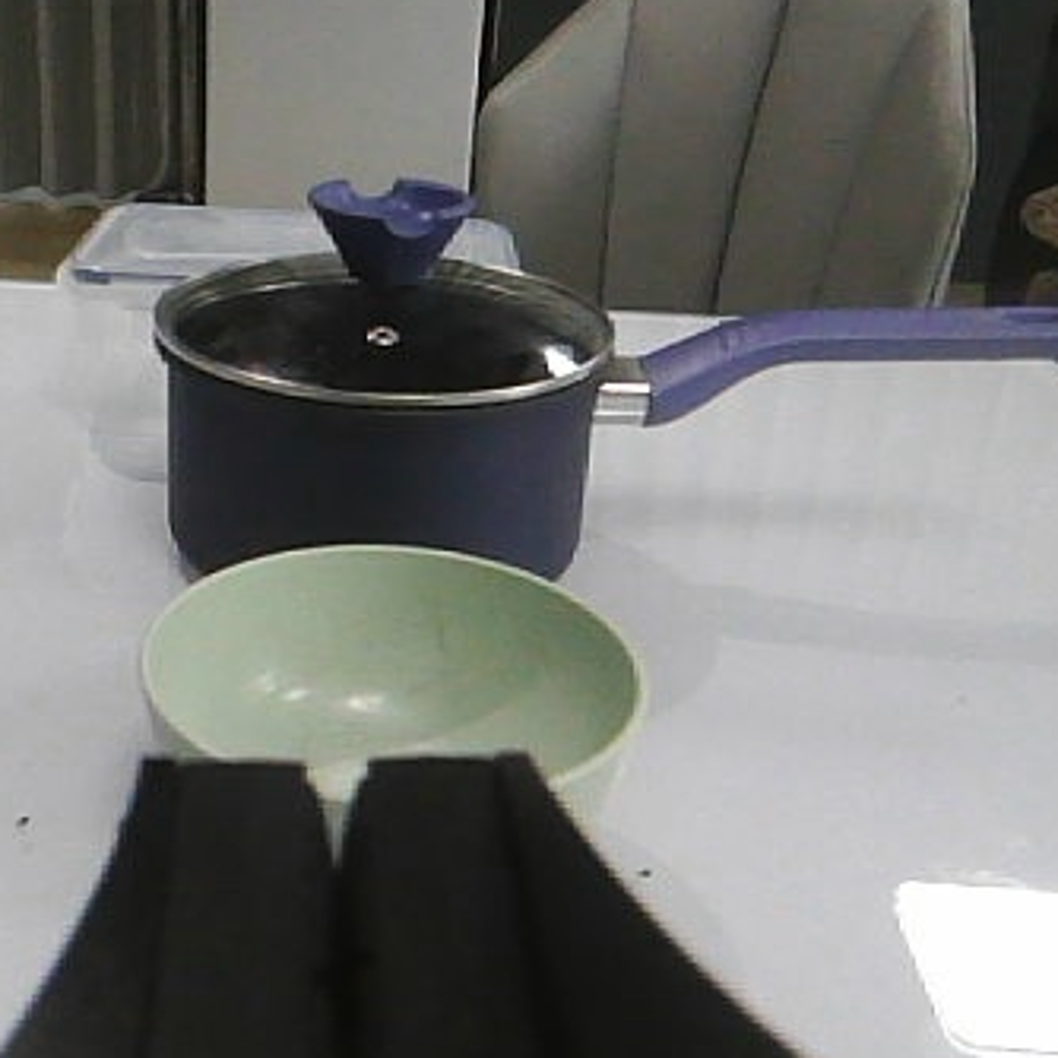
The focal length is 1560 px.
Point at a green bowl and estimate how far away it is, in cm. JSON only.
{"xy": [391, 669], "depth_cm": 48.9}
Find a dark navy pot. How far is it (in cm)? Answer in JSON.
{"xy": [375, 454], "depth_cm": 51.8}
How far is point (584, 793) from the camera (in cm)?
37.4
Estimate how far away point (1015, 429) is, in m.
0.764
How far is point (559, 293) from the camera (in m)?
0.613
